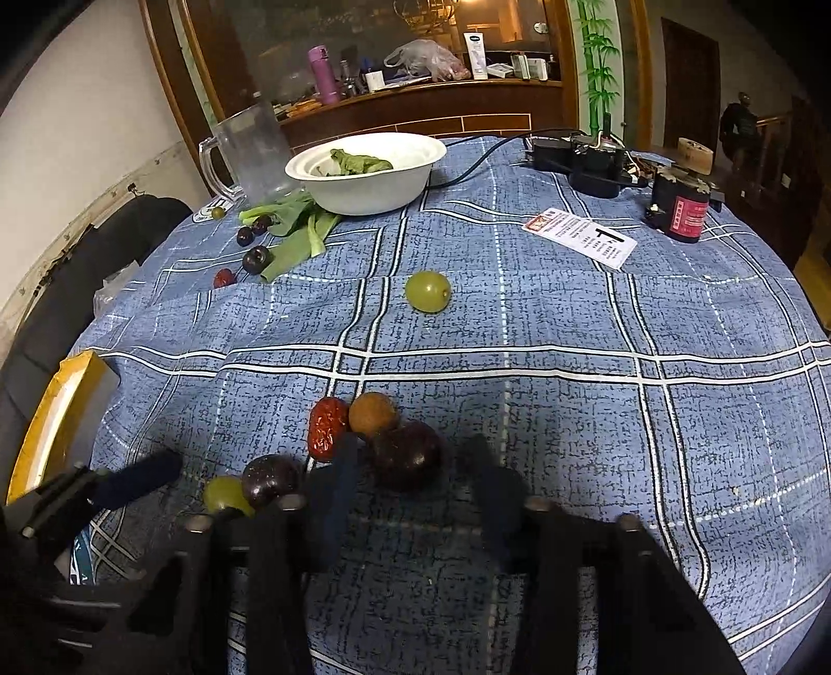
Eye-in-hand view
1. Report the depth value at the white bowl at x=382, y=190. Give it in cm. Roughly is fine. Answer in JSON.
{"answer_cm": 24}
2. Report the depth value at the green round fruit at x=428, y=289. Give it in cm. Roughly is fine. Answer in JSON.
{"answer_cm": 17}
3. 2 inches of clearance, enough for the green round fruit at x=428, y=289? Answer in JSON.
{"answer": true}
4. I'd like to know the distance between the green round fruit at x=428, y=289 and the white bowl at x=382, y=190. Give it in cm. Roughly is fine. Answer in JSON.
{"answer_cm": 12}
